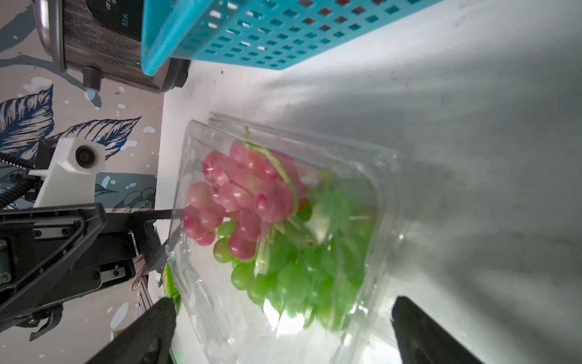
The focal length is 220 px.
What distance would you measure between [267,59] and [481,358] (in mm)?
199

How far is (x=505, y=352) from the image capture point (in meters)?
0.093

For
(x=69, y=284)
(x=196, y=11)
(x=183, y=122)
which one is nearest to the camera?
(x=196, y=11)

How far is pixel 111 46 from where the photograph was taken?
1.037 feet

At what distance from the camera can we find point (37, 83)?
1.444 ft

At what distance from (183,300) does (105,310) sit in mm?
409

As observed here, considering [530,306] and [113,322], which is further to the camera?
[113,322]

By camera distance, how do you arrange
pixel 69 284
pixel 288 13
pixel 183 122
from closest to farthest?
1. pixel 288 13
2. pixel 69 284
3. pixel 183 122

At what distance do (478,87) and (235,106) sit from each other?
224 mm

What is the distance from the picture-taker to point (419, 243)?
0.117 m

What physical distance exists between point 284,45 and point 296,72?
4.5 cm

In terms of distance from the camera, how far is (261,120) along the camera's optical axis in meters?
0.222

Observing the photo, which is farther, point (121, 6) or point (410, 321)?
point (121, 6)

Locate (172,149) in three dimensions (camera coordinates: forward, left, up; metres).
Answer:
(0.455, 0.249, 0.065)

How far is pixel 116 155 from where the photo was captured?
0.541m

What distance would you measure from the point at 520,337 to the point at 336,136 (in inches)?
4.88

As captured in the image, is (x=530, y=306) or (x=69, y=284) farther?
(x=69, y=284)

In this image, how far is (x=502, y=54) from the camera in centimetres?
9.7

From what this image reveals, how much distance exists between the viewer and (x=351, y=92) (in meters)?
0.150

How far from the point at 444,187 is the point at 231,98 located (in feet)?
0.788

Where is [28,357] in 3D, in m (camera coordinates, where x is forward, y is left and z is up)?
(0.480, 0.599, -0.373)

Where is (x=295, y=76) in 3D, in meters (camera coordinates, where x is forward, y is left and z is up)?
(0.189, -0.003, 0.084)

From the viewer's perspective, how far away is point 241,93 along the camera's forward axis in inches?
10.01
